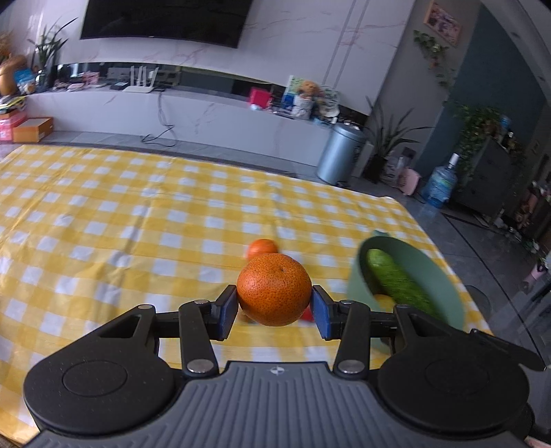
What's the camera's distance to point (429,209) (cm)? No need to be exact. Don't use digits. two hundred eight centimetres
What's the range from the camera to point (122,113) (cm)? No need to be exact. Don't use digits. one hundred thirty-four centimetres
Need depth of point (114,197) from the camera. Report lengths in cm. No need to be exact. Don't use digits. thirty-seven centimetres
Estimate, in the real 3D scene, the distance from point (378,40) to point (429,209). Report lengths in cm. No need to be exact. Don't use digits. one hundred fifty-five centimetres
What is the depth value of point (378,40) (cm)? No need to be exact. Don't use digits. one hundred forty-nine centimetres
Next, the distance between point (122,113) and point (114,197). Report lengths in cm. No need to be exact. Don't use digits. one hundred forty-one centimetres
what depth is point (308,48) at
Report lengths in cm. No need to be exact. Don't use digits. one hundred fifty-one centimetres
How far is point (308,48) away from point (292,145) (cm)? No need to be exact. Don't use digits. seventy-six centimetres
